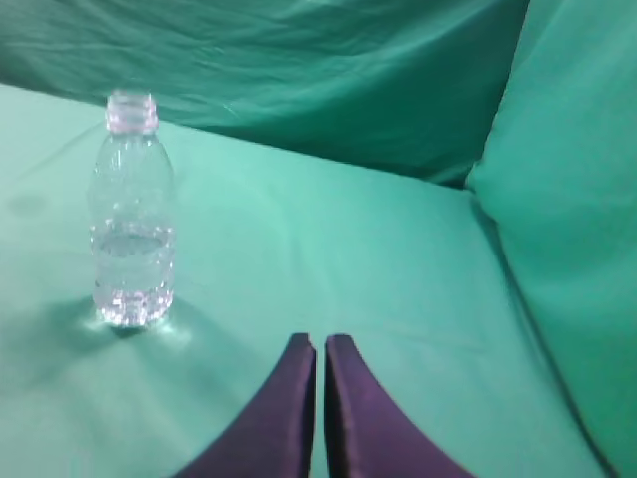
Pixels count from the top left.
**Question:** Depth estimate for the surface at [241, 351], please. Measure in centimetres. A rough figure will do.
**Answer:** 39

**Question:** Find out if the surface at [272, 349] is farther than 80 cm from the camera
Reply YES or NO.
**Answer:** NO

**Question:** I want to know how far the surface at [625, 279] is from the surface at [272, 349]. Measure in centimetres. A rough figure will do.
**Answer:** 27

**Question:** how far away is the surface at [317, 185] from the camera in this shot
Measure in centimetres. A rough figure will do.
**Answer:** 64

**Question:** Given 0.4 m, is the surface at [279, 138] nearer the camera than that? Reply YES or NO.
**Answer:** NO

